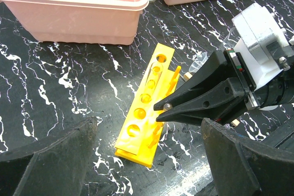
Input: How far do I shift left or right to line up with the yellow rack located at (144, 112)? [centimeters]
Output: left by 1.0
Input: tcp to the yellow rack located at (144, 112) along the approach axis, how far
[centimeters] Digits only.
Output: 10.0
